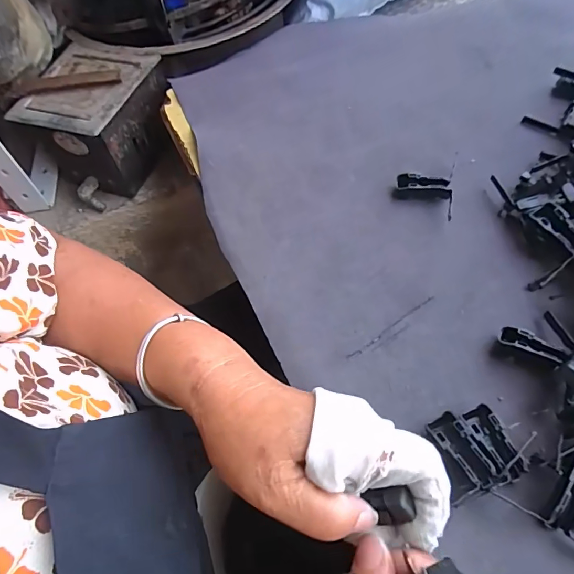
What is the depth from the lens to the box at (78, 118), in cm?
52.7
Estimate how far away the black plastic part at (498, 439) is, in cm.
27.0
